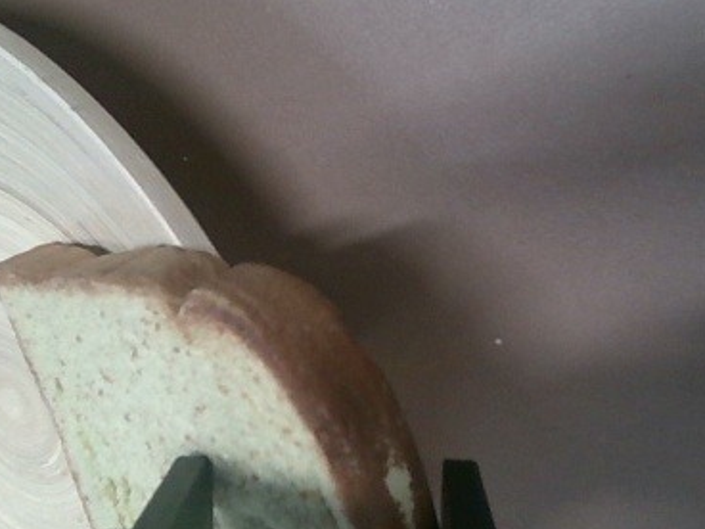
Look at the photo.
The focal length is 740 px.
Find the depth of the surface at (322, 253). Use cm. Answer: 20 centimeters
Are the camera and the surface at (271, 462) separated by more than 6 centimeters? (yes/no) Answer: Yes
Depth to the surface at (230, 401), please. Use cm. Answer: 14 centimeters
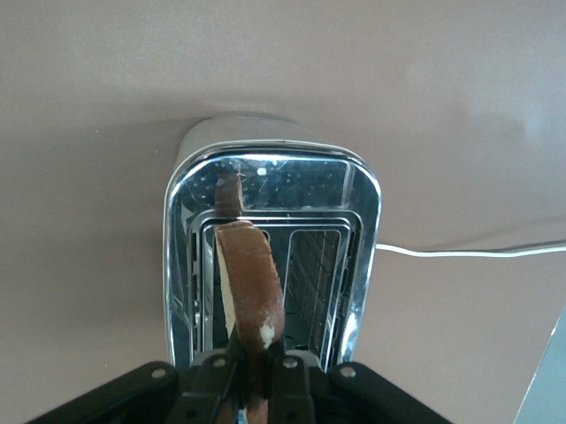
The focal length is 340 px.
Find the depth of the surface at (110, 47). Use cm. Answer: 32 centimeters
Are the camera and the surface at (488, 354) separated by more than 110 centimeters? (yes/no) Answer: No
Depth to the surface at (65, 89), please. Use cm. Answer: 33 centimeters
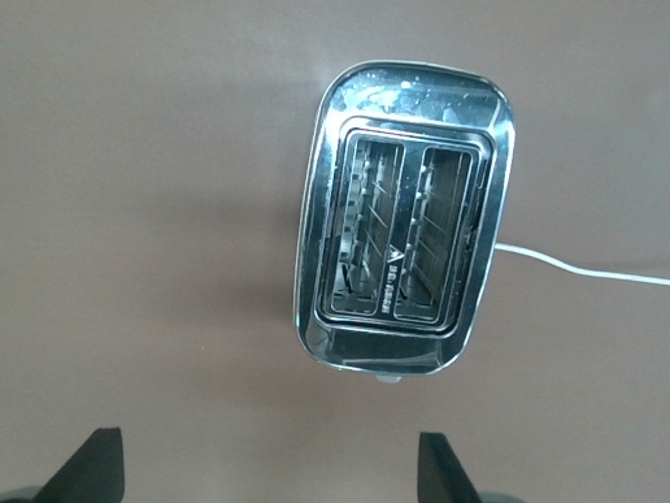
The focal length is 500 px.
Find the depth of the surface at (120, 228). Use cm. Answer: 57 centimeters
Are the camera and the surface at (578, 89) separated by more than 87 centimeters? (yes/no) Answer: No
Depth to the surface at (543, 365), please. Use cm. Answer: 63 centimeters
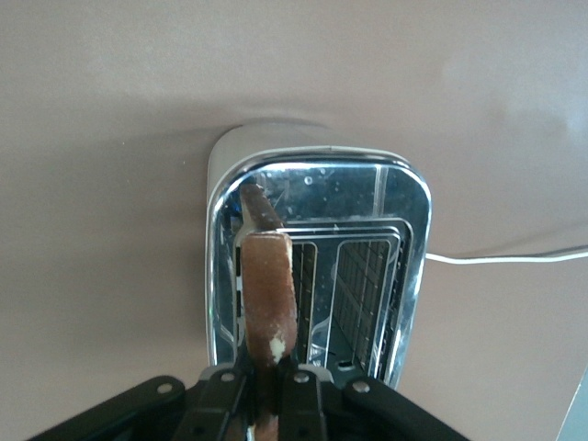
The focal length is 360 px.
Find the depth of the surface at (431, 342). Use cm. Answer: 54 centimeters
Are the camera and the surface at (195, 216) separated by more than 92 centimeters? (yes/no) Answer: No
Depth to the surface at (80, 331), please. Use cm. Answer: 41 centimeters
